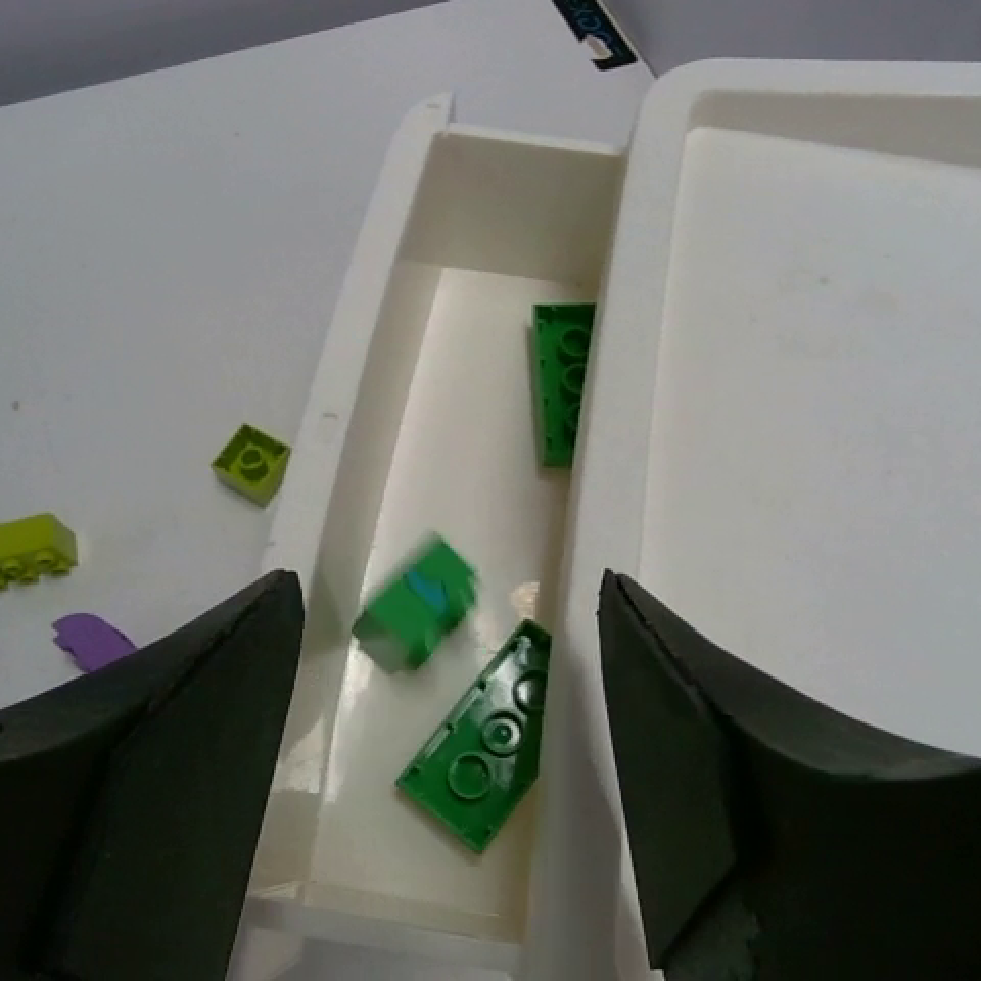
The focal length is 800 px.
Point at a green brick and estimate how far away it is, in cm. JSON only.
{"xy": [252, 460], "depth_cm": 45.0}
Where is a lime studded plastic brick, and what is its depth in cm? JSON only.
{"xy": [35, 546], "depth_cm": 40.3}
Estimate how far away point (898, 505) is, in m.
0.199
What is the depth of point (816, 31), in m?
0.455
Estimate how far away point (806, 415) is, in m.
0.209
